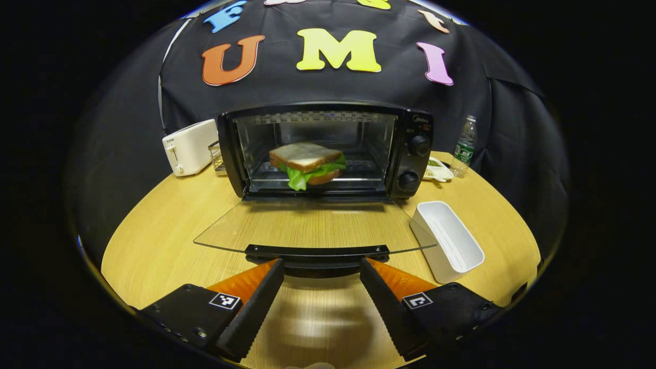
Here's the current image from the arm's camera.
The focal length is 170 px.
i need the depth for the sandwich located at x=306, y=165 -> roughly 25.4 cm
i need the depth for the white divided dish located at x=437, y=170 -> roughly 41.4 cm
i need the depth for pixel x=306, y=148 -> roughly 31.6 cm
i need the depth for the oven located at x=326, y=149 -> roughly 31.7 cm
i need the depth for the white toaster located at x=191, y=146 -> roughly 37.1 cm
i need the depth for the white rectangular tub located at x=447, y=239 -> roughly 22.3 cm
